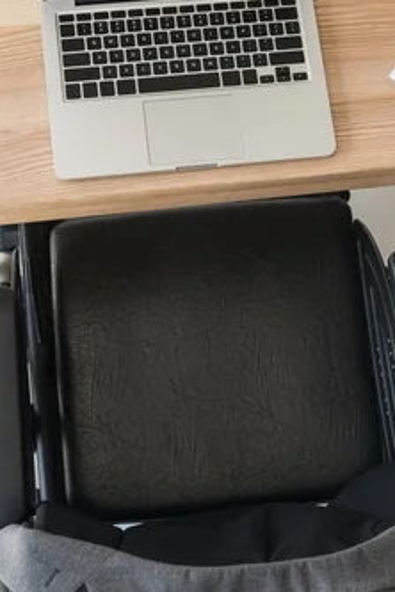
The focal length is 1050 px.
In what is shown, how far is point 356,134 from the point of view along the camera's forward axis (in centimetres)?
108

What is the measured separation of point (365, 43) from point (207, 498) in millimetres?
554

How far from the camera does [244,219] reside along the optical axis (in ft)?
4.30

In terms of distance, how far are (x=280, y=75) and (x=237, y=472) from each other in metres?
0.47

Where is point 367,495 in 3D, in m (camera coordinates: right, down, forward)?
(0.18, 0.21, 1.13)

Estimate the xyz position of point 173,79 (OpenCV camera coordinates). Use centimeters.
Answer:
(-2, -22, 107)

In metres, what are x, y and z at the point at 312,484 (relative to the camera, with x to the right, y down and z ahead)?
(0.14, 0.22, 1.27)

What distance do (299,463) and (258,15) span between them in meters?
0.53

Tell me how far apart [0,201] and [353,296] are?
47cm

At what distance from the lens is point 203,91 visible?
107 centimetres

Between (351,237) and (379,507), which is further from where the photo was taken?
(351,237)

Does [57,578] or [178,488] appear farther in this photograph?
[178,488]

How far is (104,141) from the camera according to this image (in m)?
1.06

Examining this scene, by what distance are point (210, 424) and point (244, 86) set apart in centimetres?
42

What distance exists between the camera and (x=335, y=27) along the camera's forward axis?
43.8 inches

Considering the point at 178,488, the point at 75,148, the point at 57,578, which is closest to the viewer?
the point at 57,578

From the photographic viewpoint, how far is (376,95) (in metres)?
1.09

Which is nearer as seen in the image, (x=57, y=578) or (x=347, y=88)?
(x=57, y=578)

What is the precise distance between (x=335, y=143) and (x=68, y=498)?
0.52 metres

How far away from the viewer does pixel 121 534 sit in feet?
3.47

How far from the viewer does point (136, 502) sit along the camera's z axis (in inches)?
49.2

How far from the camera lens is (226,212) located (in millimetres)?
1311

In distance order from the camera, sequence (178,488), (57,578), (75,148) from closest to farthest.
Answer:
(57,578) < (75,148) < (178,488)
